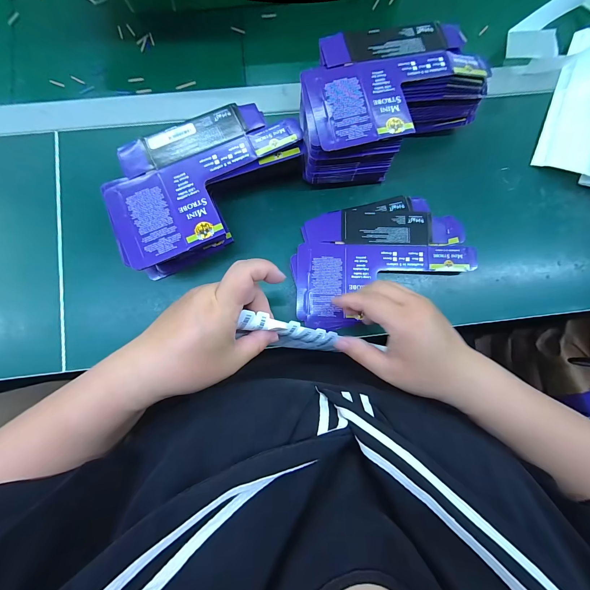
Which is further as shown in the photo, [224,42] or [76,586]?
[224,42]

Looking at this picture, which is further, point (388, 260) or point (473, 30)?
point (473, 30)

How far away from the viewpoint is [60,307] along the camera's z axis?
1.082ft

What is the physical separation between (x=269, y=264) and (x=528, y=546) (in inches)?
9.14

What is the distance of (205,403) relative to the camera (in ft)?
0.78

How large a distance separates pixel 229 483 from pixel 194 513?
0.02 metres

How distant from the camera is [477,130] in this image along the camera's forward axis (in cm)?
39.0

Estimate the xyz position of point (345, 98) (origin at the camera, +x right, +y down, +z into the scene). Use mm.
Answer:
(52, -204, 289)

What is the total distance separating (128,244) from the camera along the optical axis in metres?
0.28

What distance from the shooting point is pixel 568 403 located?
526 millimetres

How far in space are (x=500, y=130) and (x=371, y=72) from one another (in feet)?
0.74

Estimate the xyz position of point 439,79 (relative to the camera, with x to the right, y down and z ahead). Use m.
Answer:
(0.157, -0.234, 0.302)

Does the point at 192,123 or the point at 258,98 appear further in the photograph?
the point at 258,98

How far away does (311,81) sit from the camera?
0.29 m

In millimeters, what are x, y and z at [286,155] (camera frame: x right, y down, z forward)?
(-10, -153, 306)

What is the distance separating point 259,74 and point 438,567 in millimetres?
517

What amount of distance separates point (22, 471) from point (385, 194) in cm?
43.5

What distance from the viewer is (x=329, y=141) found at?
11.11 inches

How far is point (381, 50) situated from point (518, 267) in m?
0.30

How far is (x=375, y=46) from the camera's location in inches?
11.91

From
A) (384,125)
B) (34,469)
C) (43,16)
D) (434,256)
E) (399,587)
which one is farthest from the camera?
(43,16)

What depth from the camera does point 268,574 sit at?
0.13 metres

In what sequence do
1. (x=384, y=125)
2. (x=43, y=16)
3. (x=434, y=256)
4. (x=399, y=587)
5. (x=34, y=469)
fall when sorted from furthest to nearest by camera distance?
(x=43, y=16) → (x=434, y=256) → (x=384, y=125) → (x=34, y=469) → (x=399, y=587)
